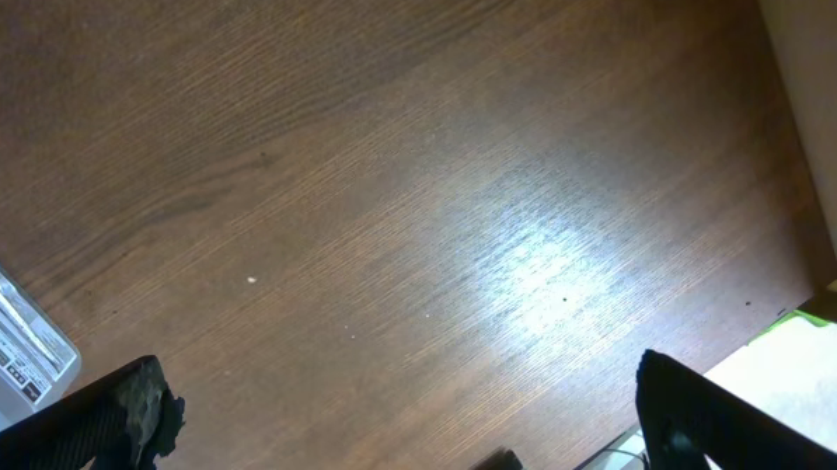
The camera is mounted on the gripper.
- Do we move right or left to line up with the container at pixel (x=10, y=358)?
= left
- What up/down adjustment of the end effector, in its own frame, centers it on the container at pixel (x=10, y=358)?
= 99 mm down
